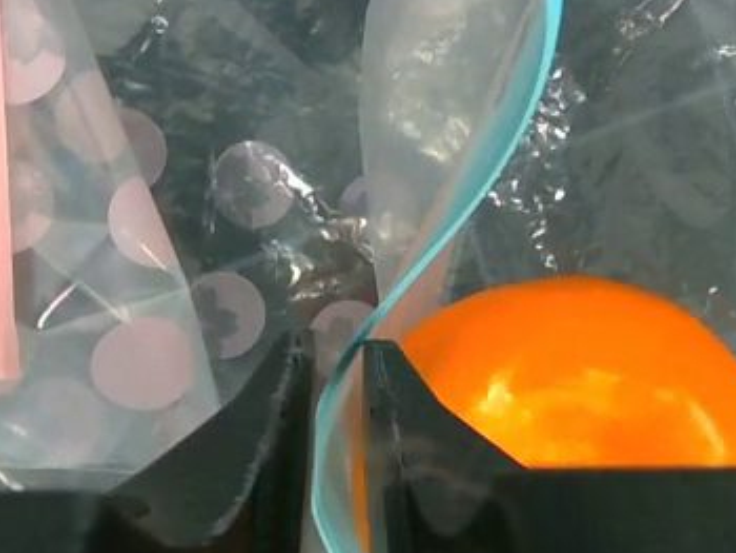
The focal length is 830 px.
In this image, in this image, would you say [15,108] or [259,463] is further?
[15,108]

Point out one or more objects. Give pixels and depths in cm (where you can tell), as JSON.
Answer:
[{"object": "teal zipper", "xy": [524, 74]}, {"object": "orange", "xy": [585, 377], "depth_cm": 15.5}]

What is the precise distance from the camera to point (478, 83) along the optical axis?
25.8 cm

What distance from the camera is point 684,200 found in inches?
11.06

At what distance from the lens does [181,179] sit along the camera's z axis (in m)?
0.245

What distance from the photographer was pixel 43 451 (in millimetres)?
233

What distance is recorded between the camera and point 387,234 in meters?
0.258

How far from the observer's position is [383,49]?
257 mm

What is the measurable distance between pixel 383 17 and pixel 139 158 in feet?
0.286

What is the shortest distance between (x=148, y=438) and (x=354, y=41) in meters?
0.134

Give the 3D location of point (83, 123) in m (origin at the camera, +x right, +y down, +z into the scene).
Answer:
(-0.079, -0.042, 0.225)

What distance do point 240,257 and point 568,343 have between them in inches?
4.74

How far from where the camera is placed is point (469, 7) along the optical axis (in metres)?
0.258

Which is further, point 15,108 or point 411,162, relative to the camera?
point 411,162

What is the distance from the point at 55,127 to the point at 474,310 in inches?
5.03

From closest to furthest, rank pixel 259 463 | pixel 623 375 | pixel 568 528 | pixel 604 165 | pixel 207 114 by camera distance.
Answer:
1. pixel 568 528
2. pixel 259 463
3. pixel 623 375
4. pixel 207 114
5. pixel 604 165

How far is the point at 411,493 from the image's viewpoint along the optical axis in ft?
0.255

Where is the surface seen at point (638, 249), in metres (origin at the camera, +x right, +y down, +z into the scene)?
(0.090, -0.009, 0.277)
